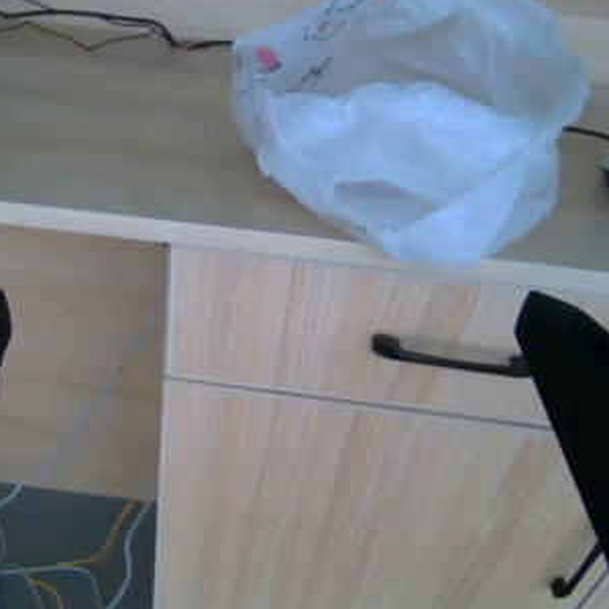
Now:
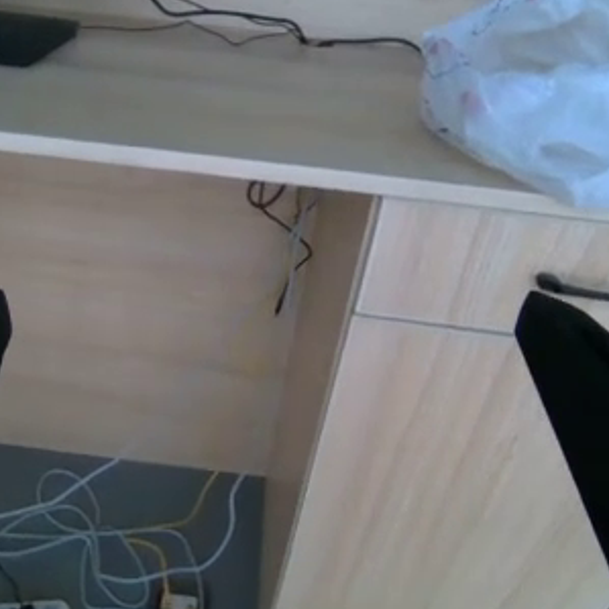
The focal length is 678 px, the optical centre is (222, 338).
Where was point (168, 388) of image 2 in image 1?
[75, 415]
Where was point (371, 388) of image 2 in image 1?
[204, 456]
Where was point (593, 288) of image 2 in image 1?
[443, 353]
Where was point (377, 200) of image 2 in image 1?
[168, 248]
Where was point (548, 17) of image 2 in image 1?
[413, 17]
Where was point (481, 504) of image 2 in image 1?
[353, 579]
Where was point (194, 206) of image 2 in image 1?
hidden
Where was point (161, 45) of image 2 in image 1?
out of view
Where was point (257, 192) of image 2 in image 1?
hidden
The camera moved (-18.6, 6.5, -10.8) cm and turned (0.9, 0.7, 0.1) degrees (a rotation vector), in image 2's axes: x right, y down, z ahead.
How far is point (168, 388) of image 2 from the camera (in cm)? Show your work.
Match in image 1: (75, 415)
Lens distortion: small
Corrected for the turn = (75, 415) rotated by (-0.9, -0.7, -0.1) degrees = (66, 426)
Shift in x = 66 − 168 = -102 px
Pixels from centre = 66 − 222 = -156 px
Depth = (focal length × move right − pixels from centre × move ahead) / shift = (678 × (-18.6) − (-156) × (-10.8)) / (-102) = (-12610.8 − 1684.8) / (-102) = -14295.6 / (-102) = 140.2 cm
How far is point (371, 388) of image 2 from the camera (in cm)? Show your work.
Match in image 1: (204, 456)
Lens distortion: small
Corrected for the turn = (204, 456) rotated by (-0.9, -0.7, -0.1) degrees = (196, 467)
Shift in x = 196 − 371 = -175 px
Pixels from centre = 196 − 222 = -26 px
Depth = (focal length × move right − pixels from centre × move ahead) / shift = (678 × (-18.6) − (-26) × (-10.8)) / (-175) = (-12610.8 − 280.8) / (-175) = -12891.6 / (-175) = 73.7 cm
